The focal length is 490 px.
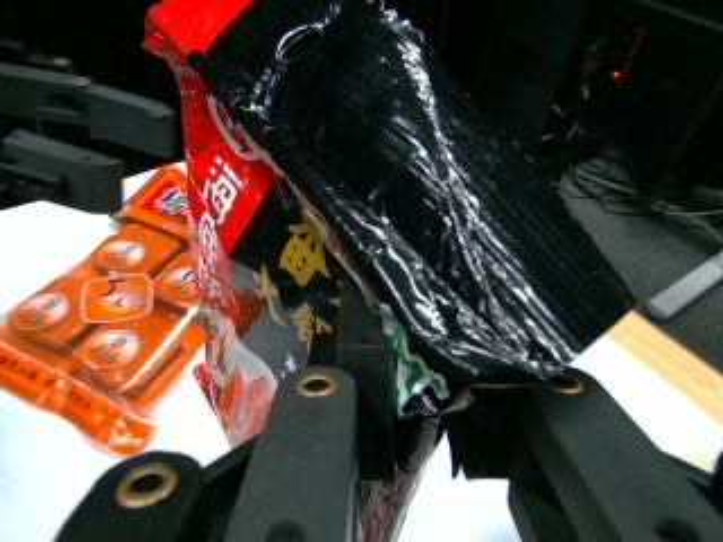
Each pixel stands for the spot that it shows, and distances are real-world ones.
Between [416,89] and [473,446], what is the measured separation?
6.1 centimetres

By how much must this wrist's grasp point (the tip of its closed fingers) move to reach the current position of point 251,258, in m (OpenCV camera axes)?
(-0.041, -0.010, 0.026)

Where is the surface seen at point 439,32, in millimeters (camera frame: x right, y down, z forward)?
(234, -714, 1461)

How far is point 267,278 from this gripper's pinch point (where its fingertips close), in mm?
42

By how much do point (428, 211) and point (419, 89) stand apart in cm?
2.3

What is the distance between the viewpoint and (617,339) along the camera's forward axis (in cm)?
43.9

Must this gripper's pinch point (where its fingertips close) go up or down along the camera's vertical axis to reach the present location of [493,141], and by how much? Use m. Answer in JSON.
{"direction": "up", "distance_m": 0.028}

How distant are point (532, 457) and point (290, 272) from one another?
0.07 m

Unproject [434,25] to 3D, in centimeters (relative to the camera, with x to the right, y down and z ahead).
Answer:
(21.9, -73.0, 145.1)

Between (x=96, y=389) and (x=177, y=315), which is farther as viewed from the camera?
(x=177, y=315)

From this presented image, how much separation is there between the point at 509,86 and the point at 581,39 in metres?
0.28

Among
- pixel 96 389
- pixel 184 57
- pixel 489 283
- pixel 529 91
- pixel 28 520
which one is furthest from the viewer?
pixel 529 91

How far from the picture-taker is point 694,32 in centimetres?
88.6

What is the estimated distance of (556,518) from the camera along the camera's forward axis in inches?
2.71

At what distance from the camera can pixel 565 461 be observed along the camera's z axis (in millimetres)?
59

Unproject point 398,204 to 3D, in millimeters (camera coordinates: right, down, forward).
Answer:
(6, -11, 81)

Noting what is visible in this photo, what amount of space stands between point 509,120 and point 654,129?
19.41 inches

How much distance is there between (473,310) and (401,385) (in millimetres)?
17

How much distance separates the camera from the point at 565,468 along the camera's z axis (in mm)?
59

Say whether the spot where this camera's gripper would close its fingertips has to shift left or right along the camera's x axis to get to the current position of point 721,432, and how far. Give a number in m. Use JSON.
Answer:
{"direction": "right", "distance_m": 0.270}

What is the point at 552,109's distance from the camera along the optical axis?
160.0 centimetres

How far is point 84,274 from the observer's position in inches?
15.79

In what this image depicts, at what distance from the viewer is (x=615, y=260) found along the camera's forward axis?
1.53 metres

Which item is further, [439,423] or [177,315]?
[177,315]

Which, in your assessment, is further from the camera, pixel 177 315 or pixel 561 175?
pixel 561 175

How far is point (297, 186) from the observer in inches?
3.47

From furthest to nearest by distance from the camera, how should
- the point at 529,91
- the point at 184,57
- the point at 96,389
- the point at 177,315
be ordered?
the point at 529,91
the point at 177,315
the point at 96,389
the point at 184,57
